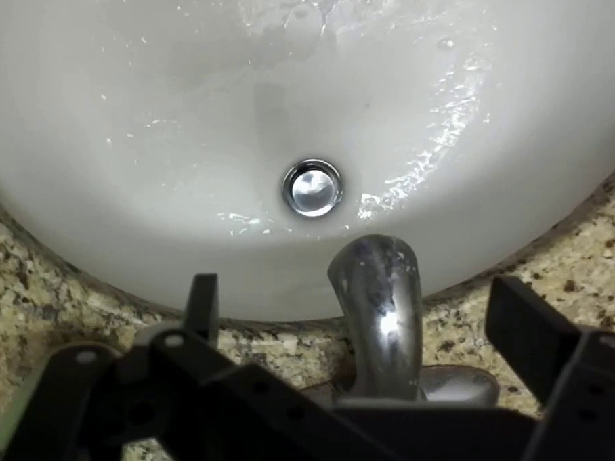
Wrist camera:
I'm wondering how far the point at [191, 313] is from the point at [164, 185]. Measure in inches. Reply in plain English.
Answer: In the real scene, the point at [164, 185] and the point at [191, 313] are separated by 6.7in, point to point.
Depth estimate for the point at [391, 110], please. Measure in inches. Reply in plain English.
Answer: Along the camera's viewing axis, the point at [391, 110] is 11.0in out.
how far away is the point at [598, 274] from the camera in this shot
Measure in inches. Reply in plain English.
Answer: Along the camera's viewing axis, the point at [598, 274] is 12.3in out.
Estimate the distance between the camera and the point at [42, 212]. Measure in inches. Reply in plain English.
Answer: From the viewpoint of this photo, the point at [42, 212] is 11.0in away.
